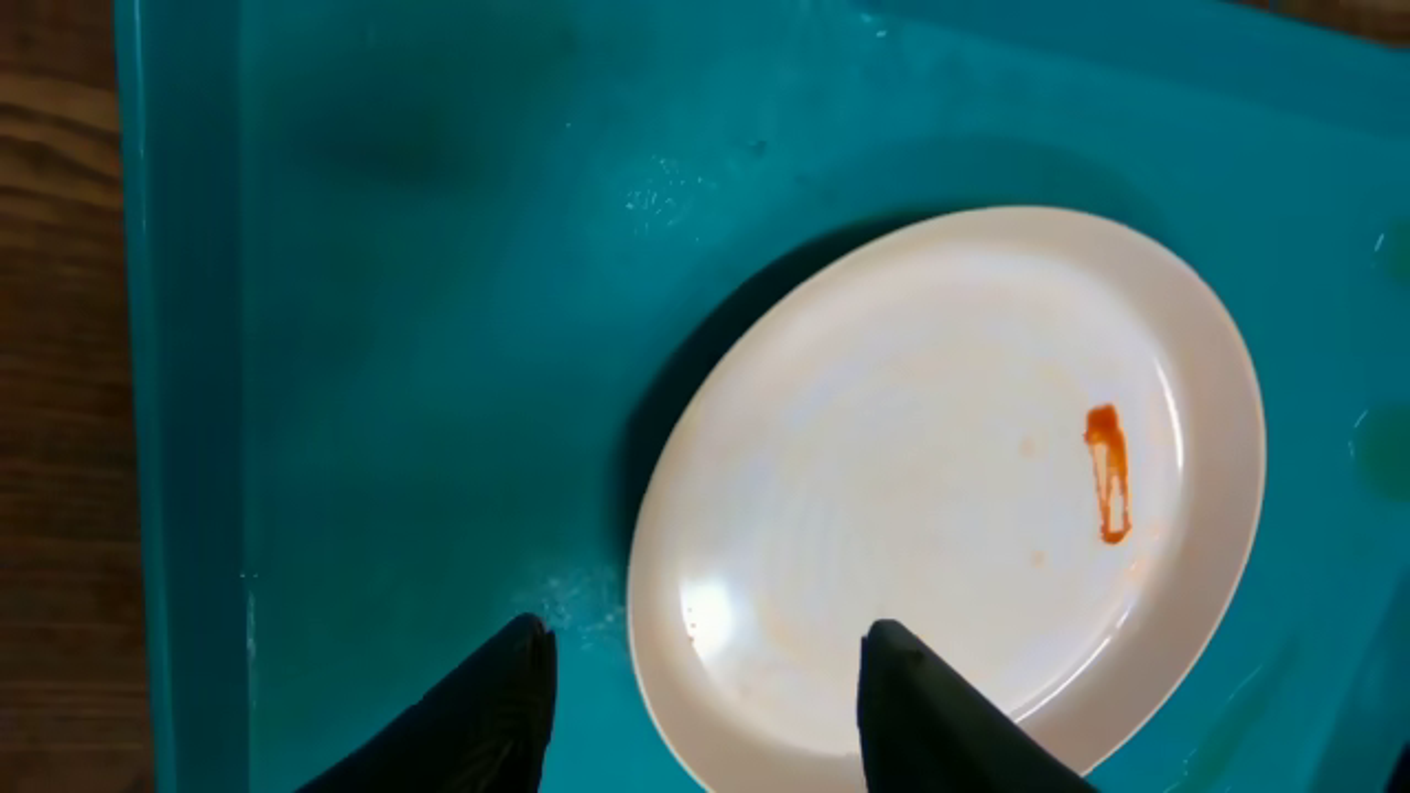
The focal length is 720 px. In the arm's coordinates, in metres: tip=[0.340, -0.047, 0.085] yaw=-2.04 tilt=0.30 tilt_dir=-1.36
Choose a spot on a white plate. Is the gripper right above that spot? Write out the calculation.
White plate: at (873, 487)
Going straight down, the gripper lands at: (618, 439)
Error right in the image ≈ 0.069 m
Error up in the image ≈ -0.018 m
Image right, in the arm's axes = (cos(yaw), sin(yaw)) = (cos(-2.04), sin(-2.04)) = (-0.452, -0.892)
Image up, in the arm's axes = (-sin(yaw), cos(yaw)) = (0.892, -0.452)
Move = error right × image right + error up × image up = 0.069 × (-0.452, -0.892) + (-0.018) × (0.892, -0.452) = (-0.047, -0.053) m
New position = tip + move = (0.340, -0.047) + (-0.047, -0.053) = (0.293, -0.100) m
Length of the move = √((-0.047)² + (-0.053)²) = 0.071 m
Lined up (within 0.02 m)? 0.071 ≥ 0.02, so no
